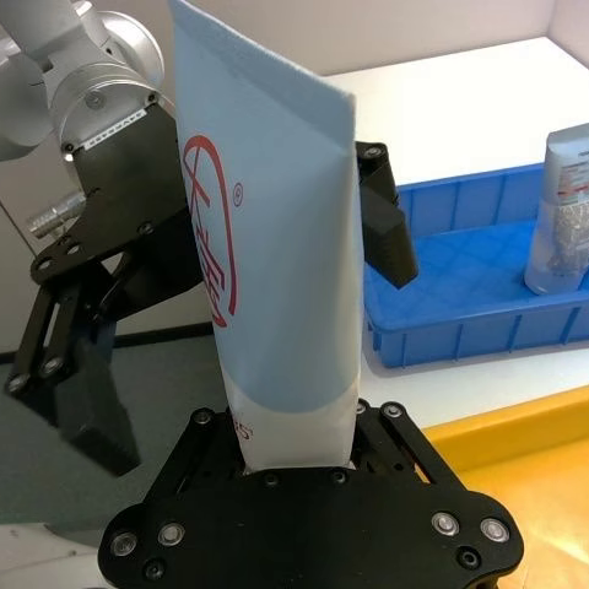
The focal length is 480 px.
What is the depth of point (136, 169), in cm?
16.8
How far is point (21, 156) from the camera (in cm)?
34.3
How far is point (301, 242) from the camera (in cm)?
8.4
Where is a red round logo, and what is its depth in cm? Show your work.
Location: (206, 187)
Endpoints: (199, 135), (226, 325)
Apparent size = √((226 − 199)² + (325 − 135)²) = 192 px
Actual size ≈ 4.1 cm
Depth = focal length × actual size / apparent size = 480 × 4.1 / 192 = 10.2 cm
